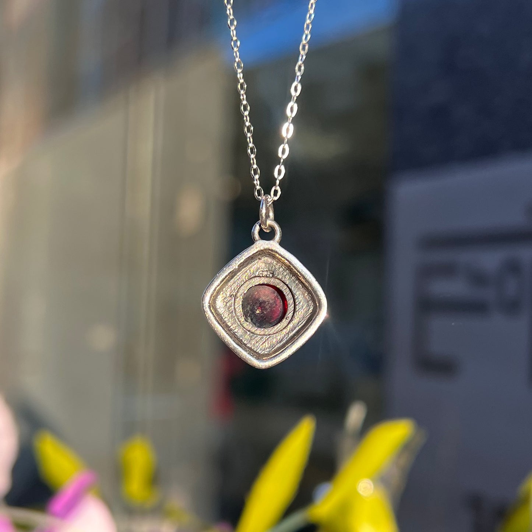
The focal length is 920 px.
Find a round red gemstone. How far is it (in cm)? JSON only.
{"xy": [264, 306], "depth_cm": 11.8}
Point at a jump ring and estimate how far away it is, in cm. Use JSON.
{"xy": [266, 212], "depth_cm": 12.4}
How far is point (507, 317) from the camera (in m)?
0.169
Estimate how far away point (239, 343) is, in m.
0.118
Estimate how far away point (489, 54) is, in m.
0.168
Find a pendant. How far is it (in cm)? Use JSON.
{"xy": [264, 299], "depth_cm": 11.8}
